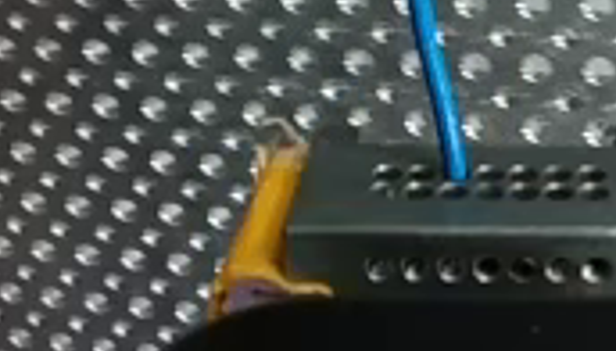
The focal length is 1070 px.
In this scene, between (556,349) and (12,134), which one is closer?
(556,349)

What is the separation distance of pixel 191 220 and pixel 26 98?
77 mm

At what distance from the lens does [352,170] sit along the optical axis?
129 mm

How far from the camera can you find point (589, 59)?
1.047 ft

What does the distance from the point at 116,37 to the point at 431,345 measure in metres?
0.324

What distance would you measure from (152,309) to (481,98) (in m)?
0.166

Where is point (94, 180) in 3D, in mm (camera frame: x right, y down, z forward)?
(-79, 2, 422)

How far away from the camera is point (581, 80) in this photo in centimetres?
32.2

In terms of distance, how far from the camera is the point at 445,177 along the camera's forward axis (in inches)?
4.90

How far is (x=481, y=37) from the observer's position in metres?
0.332

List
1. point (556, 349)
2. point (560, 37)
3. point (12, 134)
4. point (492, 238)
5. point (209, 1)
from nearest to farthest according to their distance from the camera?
point (556, 349) → point (492, 238) → point (560, 37) → point (209, 1) → point (12, 134)

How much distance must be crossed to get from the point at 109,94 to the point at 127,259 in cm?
6.6

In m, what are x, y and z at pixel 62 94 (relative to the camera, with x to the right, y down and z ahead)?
(-0.089, -0.030, 0.416)

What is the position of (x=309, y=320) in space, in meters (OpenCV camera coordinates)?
(0.000, 0.012, 0.087)

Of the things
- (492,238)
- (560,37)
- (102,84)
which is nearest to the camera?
(492,238)

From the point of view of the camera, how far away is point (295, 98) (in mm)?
370

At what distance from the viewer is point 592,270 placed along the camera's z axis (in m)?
0.116

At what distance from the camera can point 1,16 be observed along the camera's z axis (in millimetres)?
411

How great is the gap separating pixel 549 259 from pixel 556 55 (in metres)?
0.219

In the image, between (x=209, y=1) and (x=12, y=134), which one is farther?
(x=12, y=134)

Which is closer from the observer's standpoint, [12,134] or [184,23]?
[184,23]

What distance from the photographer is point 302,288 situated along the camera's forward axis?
0.121 meters

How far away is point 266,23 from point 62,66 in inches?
3.39
